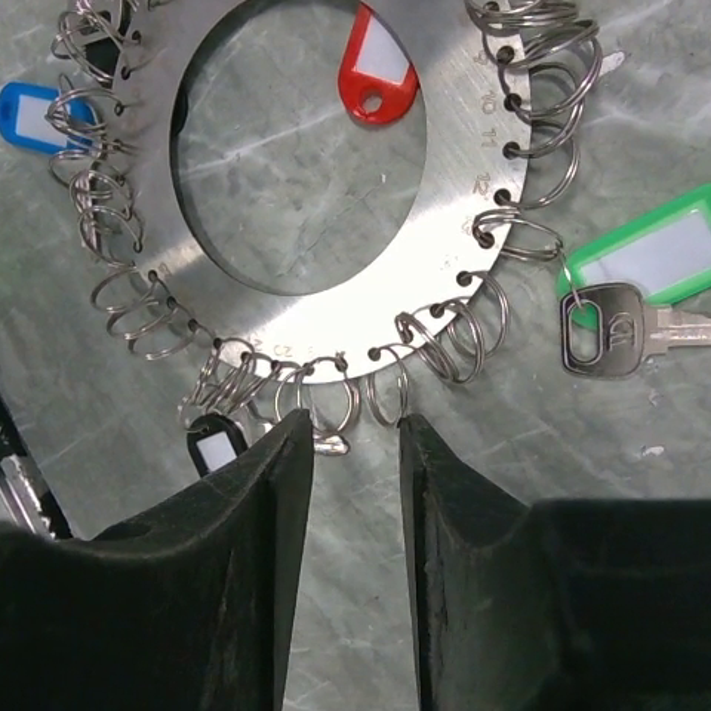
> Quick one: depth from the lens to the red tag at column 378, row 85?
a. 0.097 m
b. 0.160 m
b
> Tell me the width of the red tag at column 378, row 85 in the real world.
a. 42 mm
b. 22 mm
b
